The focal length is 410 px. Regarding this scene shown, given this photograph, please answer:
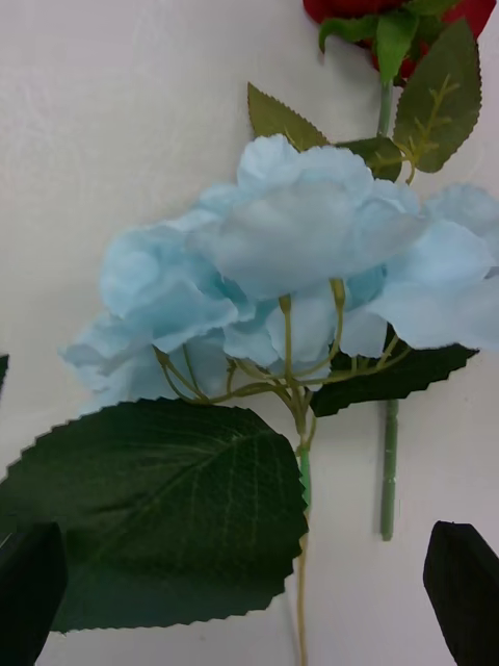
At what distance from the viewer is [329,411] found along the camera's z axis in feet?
0.54

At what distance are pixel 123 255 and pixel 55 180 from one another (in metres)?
0.07

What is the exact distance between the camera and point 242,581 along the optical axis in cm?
11.1

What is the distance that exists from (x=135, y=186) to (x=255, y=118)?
67mm

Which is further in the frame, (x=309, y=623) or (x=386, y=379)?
(x=309, y=623)

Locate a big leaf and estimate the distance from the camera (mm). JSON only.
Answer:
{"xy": [155, 510], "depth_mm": 120}

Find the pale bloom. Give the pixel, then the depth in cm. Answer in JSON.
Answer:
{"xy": [281, 270], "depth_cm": 11.3}

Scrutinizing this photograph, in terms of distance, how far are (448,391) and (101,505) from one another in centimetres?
18.7

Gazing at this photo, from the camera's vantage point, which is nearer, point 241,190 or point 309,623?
point 241,190

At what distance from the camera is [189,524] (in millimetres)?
118

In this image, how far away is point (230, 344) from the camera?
127 mm

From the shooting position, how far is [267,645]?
0.665 ft

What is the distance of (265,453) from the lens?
0.14 metres

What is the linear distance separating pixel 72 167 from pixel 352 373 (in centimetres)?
15.0

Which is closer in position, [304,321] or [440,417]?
[304,321]

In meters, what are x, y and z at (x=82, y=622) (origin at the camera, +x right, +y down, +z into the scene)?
(-0.049, 0.086, 0.120)

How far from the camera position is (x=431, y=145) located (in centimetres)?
17.2

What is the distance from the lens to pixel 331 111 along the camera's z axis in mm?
208

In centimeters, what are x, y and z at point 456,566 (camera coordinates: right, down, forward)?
(4.7, 5.2, 9.0)
